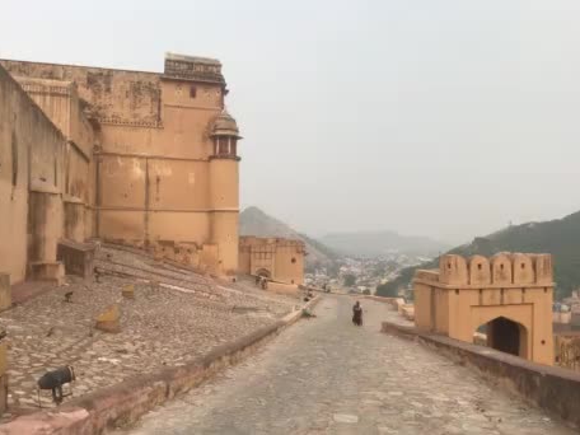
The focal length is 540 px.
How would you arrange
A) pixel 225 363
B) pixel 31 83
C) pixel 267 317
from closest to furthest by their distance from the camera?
pixel 225 363 → pixel 267 317 → pixel 31 83

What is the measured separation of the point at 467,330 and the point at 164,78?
23.3 m

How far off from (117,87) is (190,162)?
549cm

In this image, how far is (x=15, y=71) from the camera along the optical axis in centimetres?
2739

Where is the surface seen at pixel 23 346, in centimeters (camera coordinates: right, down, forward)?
(-328, 159, 678)

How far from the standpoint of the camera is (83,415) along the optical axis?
4162mm

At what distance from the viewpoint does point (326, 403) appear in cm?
579

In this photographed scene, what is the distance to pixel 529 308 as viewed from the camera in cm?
1317

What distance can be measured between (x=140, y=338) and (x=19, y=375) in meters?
3.24

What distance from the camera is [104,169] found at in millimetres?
29237

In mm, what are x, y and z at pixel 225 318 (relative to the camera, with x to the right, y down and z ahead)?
(-1675, 2650, 14133)

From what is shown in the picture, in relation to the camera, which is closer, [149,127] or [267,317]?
[267,317]

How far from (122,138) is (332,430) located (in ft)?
89.2

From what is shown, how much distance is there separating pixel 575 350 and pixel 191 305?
1090 cm

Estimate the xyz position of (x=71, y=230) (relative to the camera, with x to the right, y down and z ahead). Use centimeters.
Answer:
(-733, 45, 1842)

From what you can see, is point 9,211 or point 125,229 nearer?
point 9,211

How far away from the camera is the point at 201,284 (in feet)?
72.2

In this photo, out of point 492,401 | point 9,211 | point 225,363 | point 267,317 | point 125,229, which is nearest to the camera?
point 492,401

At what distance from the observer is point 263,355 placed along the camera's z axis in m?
9.78

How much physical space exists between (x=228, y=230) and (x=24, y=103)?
58.6 feet

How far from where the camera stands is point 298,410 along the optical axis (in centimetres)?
553

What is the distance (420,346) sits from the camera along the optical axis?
11.4 meters

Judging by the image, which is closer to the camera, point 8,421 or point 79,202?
point 8,421
